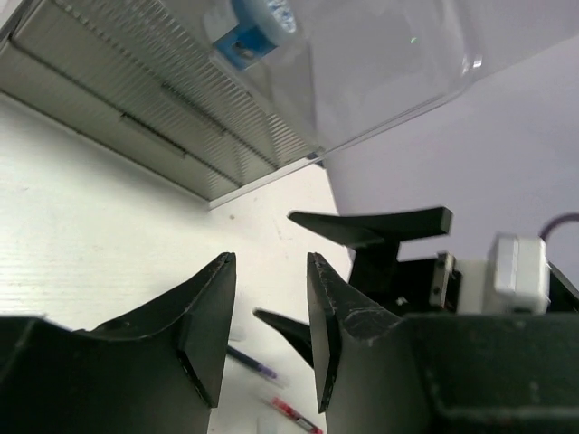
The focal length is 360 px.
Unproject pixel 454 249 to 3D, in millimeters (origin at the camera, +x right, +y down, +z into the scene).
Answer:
(348, 58, 715)

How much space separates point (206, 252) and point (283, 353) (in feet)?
0.57

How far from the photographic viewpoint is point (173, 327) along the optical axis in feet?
0.24

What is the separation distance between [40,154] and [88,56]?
89mm

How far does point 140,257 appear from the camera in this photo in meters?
0.33

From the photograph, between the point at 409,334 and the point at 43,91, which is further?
the point at 43,91

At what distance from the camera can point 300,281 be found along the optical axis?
568mm

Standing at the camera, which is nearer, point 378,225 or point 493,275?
point 493,275

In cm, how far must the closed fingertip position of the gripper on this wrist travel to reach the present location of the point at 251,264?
33.0

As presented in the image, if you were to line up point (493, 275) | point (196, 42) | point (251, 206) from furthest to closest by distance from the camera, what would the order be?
1. point (251, 206)
2. point (196, 42)
3. point (493, 275)

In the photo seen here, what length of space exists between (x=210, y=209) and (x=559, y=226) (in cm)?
61.2

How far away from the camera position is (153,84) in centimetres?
28.3

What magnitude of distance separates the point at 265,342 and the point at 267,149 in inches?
9.38

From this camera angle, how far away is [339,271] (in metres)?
0.72

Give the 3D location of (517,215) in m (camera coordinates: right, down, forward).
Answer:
(0.442, -0.009, 0.664)

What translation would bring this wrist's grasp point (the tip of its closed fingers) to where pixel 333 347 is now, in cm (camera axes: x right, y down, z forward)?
(1.6, 0.9, -7.7)

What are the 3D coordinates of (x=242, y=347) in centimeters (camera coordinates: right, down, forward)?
(-4.6, 14.5, 40.5)

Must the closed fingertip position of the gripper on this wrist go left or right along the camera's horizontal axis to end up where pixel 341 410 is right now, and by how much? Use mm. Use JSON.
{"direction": "right", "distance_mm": 18}

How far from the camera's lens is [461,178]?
2.379 feet

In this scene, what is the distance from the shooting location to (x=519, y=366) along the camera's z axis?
3.1 cm

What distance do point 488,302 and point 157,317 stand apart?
195mm

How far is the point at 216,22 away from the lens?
33.7 centimetres

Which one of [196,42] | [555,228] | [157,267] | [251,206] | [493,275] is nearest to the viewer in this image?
[493,275]

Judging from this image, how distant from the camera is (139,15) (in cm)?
23.9

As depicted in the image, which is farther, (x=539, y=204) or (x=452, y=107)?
(x=452, y=107)

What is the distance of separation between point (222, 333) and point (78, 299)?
0.20 meters

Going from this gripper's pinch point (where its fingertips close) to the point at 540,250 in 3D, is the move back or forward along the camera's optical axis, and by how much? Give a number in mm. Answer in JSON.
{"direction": "forward", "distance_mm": 45}
